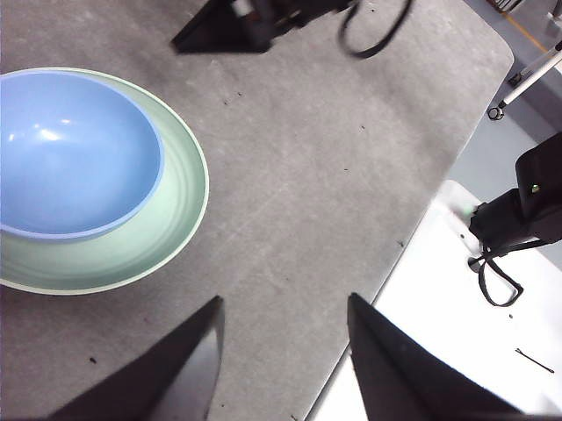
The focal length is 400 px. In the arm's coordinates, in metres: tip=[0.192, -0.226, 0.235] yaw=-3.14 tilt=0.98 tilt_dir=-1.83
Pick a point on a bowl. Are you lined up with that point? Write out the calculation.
Bowl: pixel (74, 149)
Spot straight below the gripper: (185, 401)
Offset right in the image ≈ -0.116 m
Offset up in the image ≈ 0.171 m
Image right, in the arm's axes = (cos(yaw), sin(yaw)) = (cos(-3.14), sin(-3.14)) = (-1.000, -0.002)
Image up, in the arm's axes = (-sin(yaw), cos(yaw)) = (0.002, -1.000)
Move = offset right × image right + offset up × image up = -0.116 × (-1.000, -0.002) + 0.171 × (0.002, -1.000) = (0.116, -0.171) m
Goal = tip + move = (0.192, -0.226) + (0.116, -0.171) = (0.308, -0.397) m
Length of the move = √(0.116² + (-0.171)²) = 0.207 m
Lined up (within 0.02 m)? 0.207 ≥ 0.02, so no
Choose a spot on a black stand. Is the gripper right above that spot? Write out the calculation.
Black stand: pixel (518, 216)
Spot straight below the gripper: (185, 401)
Offset right in the image ≈ 0.327 m
Offset up in the image ≈ 0.192 m
Image right, in the arm's axes = (cos(yaw), sin(yaw)) = (cos(-3.14), sin(-3.14)) = (-1.000, -0.002)
Image up, in the arm's axes = (-sin(yaw), cos(yaw)) = (0.002, -1.000)
Move = offset right × image right + offset up × image up = 0.327 × (-1.000, -0.002) + 0.192 × (0.002, -1.000) = (-0.327, -0.193) m
Goal = tip + move = (0.192, -0.226) + (-0.327, -0.193) = (-0.135, -0.419) m
Length of the move = √((-0.327)² + (-0.193)²) = 0.380 m
Lined up (within 0.02 m)? 0.380 ≥ 0.02, so no
